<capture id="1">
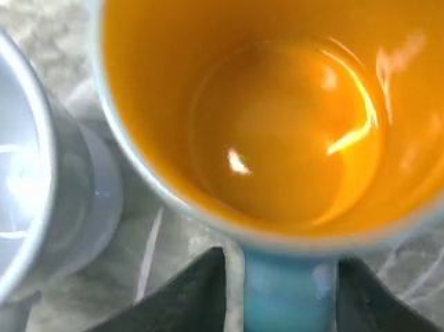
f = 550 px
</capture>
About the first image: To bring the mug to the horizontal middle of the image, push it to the left.
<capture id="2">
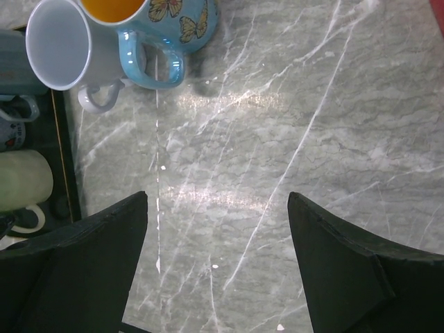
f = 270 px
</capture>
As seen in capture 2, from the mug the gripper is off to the right.
